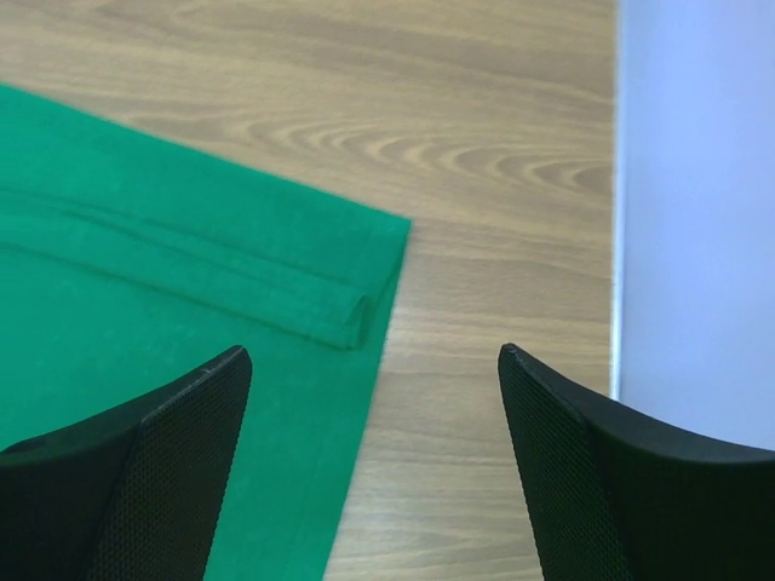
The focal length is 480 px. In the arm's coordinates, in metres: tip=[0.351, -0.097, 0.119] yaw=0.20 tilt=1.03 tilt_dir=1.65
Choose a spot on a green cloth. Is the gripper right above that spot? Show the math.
Green cloth: at (154, 254)
Where the gripper would land: (340, 360)
Error right in the picture ≈ -0.092 m
Error up in the picture ≈ 0.052 m
Picture right, in the arm's axes = (cos(yaw), sin(yaw)) = (cos(0.20), sin(0.20)) = (0.980, 0.199)
Picture up, in the arm's axes = (-sin(yaw), cos(yaw)) = (-0.199, 0.980)
Move = error right * picture right + error up * picture up = -0.092 * (0.980, 0.199) + 0.052 * (-0.199, 0.980) = (-0.101, 0.033) m
Target = tip + move = (0.351, -0.097) + (-0.101, 0.033) = (0.250, -0.064) m
Length of the move = sqrt((-0.101)^2 + 0.033^2) = 0.106 m
Lined up (within 0.02 m)? 0.106 >= 0.02, so no
